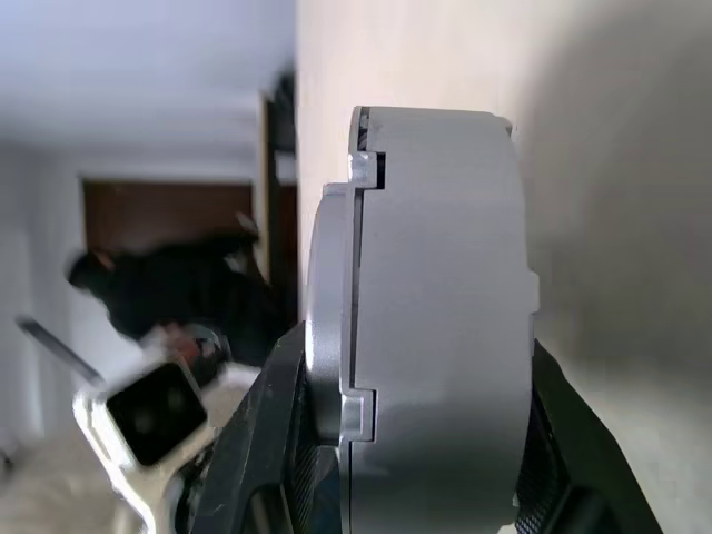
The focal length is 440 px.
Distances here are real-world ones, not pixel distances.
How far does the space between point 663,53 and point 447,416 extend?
9.5cm

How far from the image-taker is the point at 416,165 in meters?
0.071

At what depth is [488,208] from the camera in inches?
2.63

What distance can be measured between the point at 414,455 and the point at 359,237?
0.108ft

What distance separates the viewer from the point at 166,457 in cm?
19.7

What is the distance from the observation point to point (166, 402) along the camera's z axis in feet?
0.670

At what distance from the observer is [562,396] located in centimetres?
7.0

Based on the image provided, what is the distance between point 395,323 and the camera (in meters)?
0.063

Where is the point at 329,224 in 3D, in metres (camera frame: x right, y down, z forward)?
(-0.003, -0.007, 0.077)

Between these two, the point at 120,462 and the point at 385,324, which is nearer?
the point at 385,324

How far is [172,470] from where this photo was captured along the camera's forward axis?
195mm

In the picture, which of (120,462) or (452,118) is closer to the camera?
(452,118)

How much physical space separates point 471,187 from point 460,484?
0.147ft

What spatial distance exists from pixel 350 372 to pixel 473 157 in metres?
0.039

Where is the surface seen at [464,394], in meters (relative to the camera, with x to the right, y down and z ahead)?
(0.016, 0.018, 0.062)

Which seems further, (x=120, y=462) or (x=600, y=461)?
(x=120, y=462)

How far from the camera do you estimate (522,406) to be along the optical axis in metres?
0.062

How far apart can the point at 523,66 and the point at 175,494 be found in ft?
0.696

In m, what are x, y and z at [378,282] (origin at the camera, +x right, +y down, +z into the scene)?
(0.004, 0.002, 0.064)

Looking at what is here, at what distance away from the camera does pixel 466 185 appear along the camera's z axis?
69 mm

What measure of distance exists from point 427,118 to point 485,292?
3.6cm
